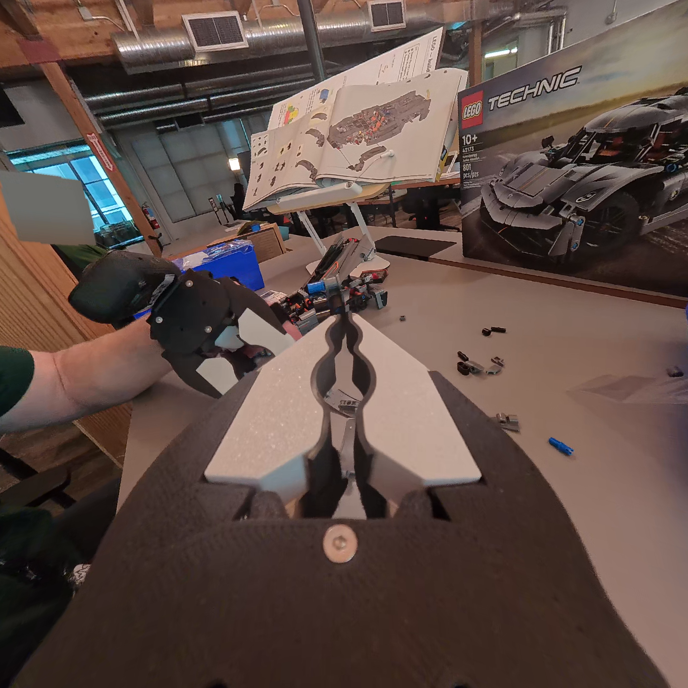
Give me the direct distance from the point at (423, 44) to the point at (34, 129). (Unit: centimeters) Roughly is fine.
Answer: 694
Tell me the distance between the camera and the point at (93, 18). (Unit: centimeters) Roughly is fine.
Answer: 347
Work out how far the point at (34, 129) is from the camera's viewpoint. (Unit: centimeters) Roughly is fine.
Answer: 449
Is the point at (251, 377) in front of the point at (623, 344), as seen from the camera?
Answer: yes
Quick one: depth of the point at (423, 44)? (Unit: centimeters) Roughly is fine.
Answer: 53
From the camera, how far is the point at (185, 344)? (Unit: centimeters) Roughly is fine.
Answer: 25
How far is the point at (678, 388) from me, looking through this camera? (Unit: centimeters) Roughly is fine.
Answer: 23
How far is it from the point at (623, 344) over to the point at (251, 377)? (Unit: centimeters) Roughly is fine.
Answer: 37
